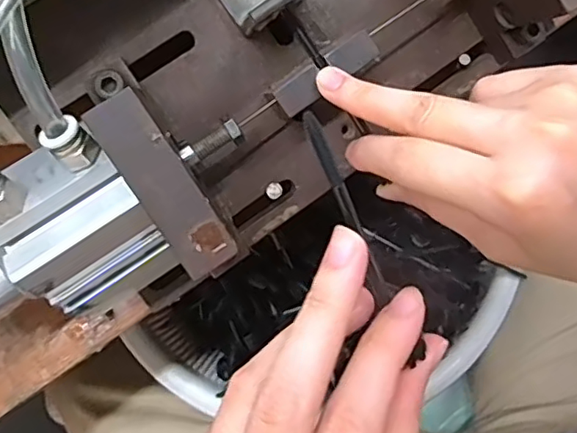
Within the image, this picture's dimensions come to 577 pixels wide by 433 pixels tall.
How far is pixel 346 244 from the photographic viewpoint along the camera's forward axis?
176mm

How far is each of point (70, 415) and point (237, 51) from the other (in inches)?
14.24

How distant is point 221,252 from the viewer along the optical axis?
0.21m

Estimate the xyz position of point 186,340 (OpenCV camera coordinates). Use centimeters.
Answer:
(-8.5, 10.1, 51.6)

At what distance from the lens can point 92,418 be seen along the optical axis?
0.49 meters

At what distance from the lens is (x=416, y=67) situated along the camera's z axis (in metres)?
0.28

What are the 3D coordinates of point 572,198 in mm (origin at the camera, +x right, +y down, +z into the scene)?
(91, -6, 185)

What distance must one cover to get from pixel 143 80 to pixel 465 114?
14.5cm

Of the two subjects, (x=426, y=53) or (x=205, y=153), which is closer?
(x=205, y=153)

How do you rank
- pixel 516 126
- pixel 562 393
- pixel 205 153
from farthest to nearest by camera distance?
pixel 562 393
pixel 205 153
pixel 516 126

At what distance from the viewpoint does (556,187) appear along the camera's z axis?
183 millimetres

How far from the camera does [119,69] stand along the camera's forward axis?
0.24 m

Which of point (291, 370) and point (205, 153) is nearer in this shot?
point (291, 370)

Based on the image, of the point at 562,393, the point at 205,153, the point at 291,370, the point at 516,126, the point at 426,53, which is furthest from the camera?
the point at 562,393

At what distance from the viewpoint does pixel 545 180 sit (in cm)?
18.3

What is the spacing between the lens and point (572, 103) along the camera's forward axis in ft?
0.62

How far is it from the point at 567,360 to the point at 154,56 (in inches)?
14.33

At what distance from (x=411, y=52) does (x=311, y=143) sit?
0.221 feet

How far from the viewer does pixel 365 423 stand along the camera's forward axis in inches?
6.64

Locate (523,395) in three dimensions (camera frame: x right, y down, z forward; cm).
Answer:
(17.5, 12.9, 45.5)

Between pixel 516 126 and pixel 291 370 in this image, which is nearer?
pixel 291 370

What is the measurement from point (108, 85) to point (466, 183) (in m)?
0.15

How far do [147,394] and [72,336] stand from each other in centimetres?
19.8
